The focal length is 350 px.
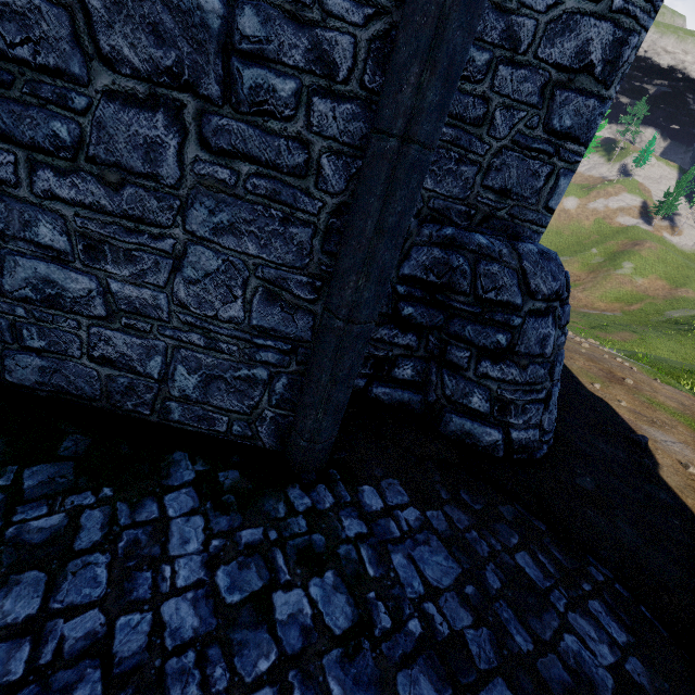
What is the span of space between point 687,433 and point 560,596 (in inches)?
276

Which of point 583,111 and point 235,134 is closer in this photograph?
point 235,134

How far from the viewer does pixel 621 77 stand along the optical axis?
427 cm

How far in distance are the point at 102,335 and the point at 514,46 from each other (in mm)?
5532

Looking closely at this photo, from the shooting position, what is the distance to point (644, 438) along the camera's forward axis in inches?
254

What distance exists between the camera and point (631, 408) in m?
8.01

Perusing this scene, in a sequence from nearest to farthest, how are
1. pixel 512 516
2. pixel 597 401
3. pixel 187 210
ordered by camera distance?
pixel 187 210 → pixel 512 516 → pixel 597 401

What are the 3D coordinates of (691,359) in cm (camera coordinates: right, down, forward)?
(3320, 121, 3356)

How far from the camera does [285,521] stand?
3.21 meters

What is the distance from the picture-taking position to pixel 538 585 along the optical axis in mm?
3355

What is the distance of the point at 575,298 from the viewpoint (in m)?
49.8

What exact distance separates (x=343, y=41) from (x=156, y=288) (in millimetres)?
2333

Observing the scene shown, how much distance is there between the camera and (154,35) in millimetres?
2268

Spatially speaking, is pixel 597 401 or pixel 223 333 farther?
pixel 597 401

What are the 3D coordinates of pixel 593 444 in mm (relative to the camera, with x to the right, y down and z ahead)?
(4230, 1672, 5977)

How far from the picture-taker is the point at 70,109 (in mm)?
2463

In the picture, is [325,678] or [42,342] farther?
[42,342]

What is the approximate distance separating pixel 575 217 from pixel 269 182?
263ft

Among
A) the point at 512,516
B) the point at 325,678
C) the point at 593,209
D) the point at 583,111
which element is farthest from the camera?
the point at 593,209

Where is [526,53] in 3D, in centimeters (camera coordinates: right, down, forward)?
(212, -348, 412)

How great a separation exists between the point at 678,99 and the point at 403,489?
113 m

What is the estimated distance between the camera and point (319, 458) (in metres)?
3.63

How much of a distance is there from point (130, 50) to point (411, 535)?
4507 mm
